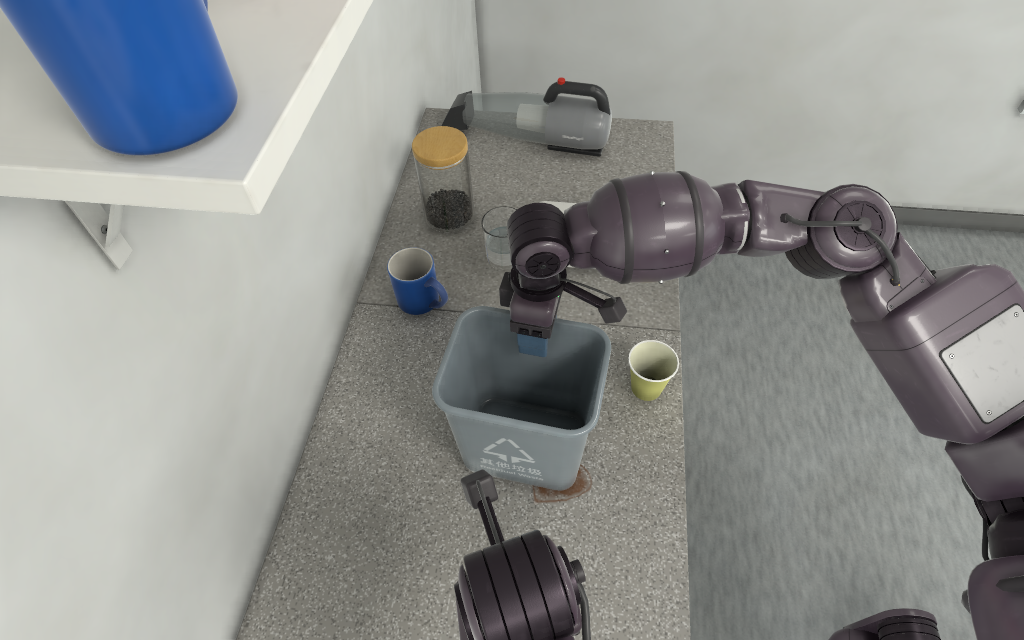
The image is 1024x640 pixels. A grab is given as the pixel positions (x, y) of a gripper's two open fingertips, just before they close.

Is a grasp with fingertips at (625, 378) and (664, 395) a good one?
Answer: Yes

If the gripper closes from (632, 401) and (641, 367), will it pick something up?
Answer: Yes

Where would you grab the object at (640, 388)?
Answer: [[625, 381], [669, 387]]

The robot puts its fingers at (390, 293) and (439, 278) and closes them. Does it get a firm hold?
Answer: Yes

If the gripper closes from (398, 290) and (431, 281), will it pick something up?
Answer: No

